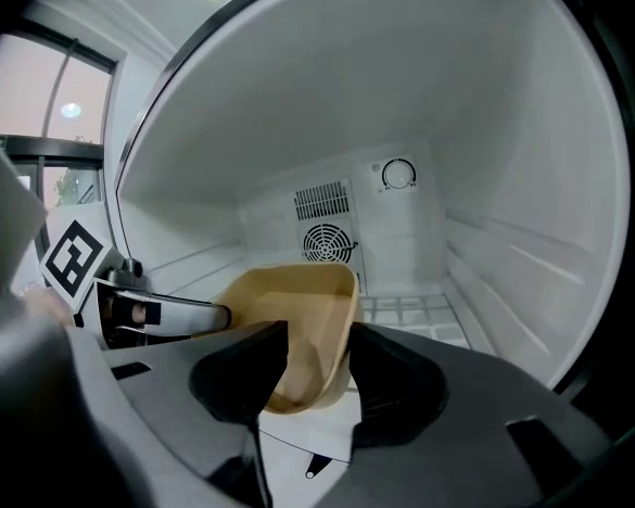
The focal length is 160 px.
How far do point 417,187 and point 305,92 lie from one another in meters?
0.18

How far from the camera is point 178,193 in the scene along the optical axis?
7.35 inches

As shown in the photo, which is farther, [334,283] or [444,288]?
[444,288]

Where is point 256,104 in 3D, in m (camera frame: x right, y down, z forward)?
(-0.040, -0.097, 0.080)

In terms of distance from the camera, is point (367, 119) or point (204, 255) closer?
point (367, 119)

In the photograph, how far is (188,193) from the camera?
0.660ft

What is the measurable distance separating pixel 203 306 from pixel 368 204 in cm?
23.0

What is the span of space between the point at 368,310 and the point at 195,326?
21.1 cm

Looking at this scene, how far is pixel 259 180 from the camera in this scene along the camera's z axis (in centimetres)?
26.1

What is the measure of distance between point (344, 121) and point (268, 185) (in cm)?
18.4

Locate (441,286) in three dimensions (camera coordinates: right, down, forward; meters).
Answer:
(0.177, 0.048, 0.203)

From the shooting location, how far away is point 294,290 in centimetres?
15.9

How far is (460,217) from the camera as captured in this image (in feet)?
0.43

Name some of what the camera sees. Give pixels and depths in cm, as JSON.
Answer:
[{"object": "round fan vent", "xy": [330, 243], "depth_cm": 25.0}, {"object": "container", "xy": [283, 296], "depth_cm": 16.3}, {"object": "thermostat dial", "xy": [399, 174], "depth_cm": 19.2}]

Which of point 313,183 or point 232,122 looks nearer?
point 232,122

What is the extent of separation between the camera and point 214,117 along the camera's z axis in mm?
80

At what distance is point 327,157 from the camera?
21.3cm

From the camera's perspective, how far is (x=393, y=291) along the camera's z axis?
249mm
